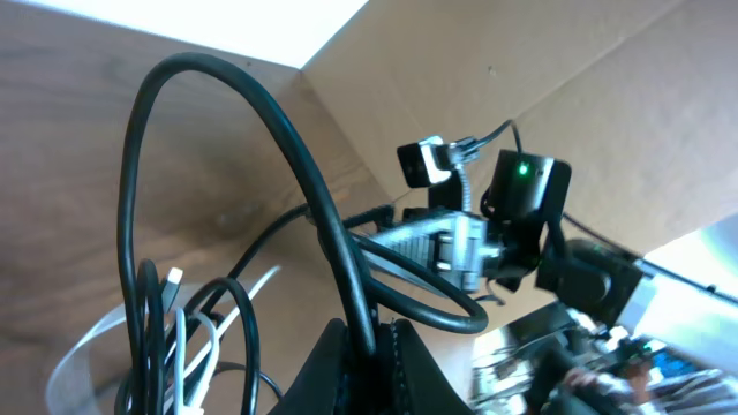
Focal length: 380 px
Please identify which of pixel (x=290, y=302) and pixel (x=67, y=277) is nearest the camera. -> pixel (x=67, y=277)
Please identify which of pixel (x=206, y=119) and pixel (x=683, y=51) is nearest the camera. -> pixel (x=206, y=119)
Please identify which of pixel (x=4, y=326) and pixel (x=354, y=54) is nearest the camera. -> pixel (x=4, y=326)
Determine whether pixel (x=521, y=265) is located at a distance greater than 20 centimeters from the camera. -> yes
